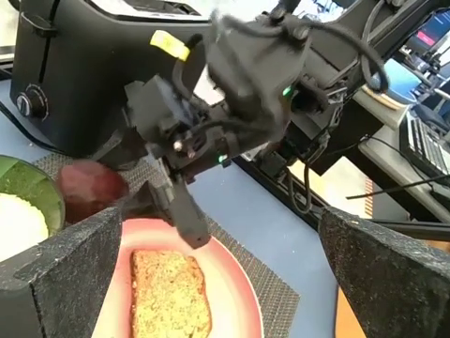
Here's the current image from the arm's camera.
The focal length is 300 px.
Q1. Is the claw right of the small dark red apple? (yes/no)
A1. Yes

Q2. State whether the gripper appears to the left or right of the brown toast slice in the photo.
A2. Right

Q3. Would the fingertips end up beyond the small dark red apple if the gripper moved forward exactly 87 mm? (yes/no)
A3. No

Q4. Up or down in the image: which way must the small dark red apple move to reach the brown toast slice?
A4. Down

